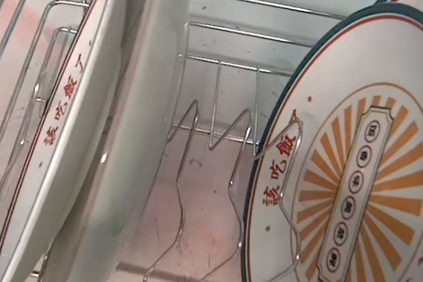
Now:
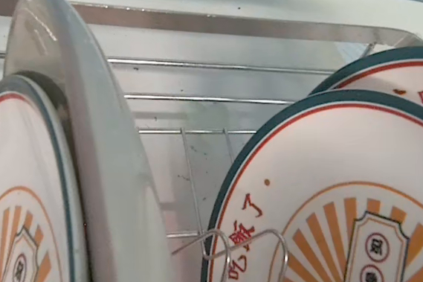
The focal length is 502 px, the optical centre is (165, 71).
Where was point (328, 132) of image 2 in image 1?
[357, 48]
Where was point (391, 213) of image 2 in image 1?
[386, 103]
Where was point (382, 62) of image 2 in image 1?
out of view
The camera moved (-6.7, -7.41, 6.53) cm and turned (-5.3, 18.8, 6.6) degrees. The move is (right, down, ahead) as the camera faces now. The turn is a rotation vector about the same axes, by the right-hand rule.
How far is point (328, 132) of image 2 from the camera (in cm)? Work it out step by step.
Match in image 1: (357, 48)
Lens distortion: small, but non-square pixels can throw off triangulation
Estimated depth ≈ 23.3 cm
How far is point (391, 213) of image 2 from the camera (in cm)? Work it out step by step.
Match in image 1: (386, 103)
Lens distortion: small, but non-square pixels can throw off triangulation
Estimated depth ≈ 20.7 cm
